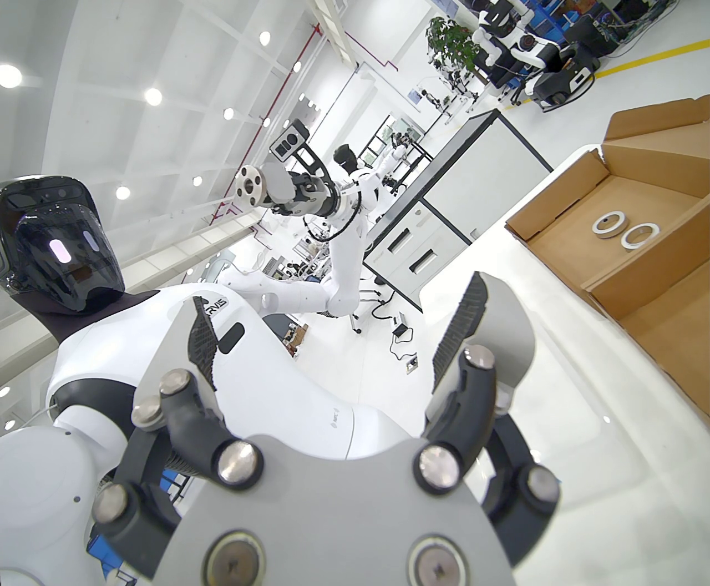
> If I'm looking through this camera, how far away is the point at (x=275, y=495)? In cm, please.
5.4 cm
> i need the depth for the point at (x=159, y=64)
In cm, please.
310.7 cm
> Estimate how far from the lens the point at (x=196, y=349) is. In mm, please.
94 mm
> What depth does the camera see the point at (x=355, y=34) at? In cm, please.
470.6 cm
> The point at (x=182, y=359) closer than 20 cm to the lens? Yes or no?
Yes
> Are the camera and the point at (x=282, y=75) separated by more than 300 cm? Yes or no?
Yes
